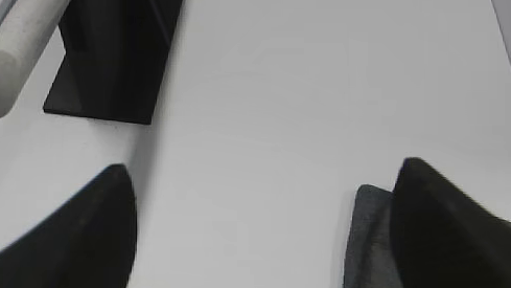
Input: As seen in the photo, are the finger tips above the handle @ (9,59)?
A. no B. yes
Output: A
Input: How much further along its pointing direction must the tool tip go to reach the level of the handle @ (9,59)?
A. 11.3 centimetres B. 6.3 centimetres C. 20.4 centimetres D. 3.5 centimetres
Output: A
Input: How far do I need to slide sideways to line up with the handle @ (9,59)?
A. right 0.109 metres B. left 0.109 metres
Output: B
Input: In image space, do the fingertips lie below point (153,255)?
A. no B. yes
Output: A
